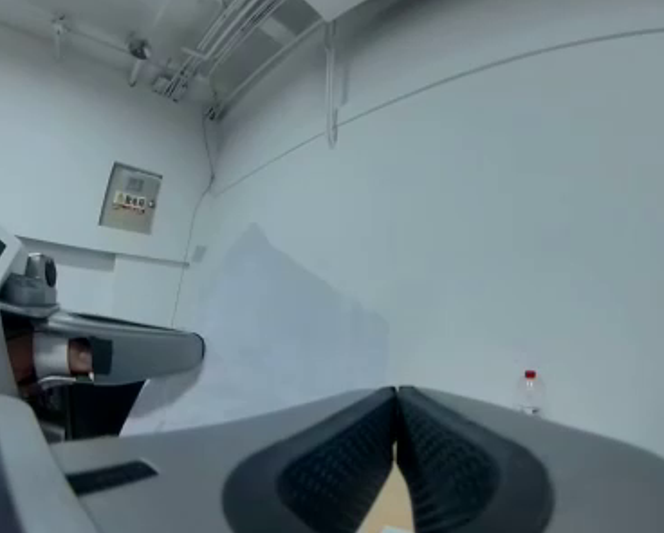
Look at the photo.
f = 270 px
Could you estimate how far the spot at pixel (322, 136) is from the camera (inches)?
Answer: Maybe 58.5 in.
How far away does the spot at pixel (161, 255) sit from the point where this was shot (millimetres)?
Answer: Close to 2330 mm.
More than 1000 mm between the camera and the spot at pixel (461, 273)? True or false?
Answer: False
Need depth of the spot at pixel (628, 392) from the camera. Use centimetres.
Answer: I'd say 42.9 cm.
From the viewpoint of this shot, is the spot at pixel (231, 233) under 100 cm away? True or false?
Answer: False
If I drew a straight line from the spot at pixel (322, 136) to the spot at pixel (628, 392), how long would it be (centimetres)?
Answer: The distance is about 176.2 cm.
